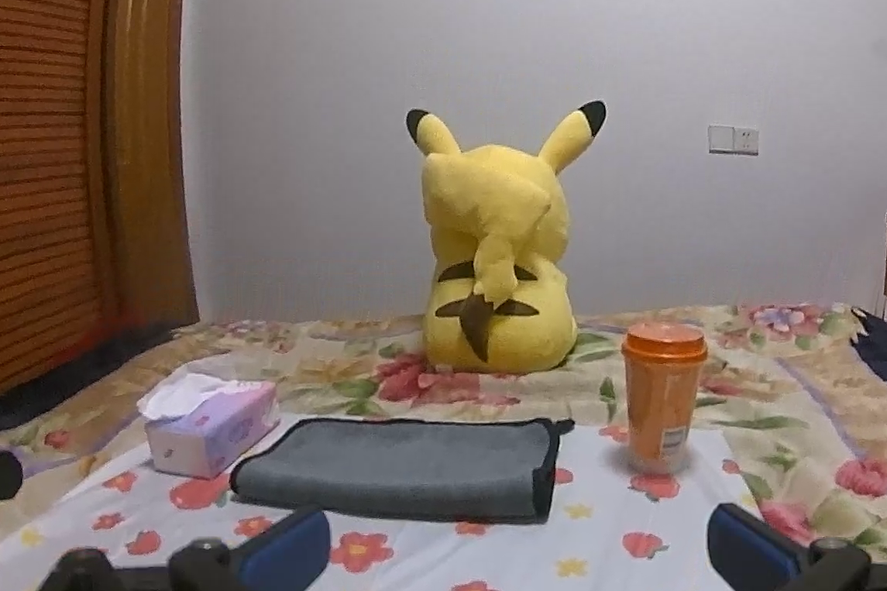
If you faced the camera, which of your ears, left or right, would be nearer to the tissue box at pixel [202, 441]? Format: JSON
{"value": "right"}

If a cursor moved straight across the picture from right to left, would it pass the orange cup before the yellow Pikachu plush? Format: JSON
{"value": "yes"}

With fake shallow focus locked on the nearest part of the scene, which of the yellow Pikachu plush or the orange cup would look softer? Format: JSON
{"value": "the yellow Pikachu plush"}

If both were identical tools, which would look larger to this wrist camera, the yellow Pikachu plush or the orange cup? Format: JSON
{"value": "the orange cup"}

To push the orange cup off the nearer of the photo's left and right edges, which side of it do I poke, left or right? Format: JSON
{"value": "left"}

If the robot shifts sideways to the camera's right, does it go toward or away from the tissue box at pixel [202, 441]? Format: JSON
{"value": "away from"}

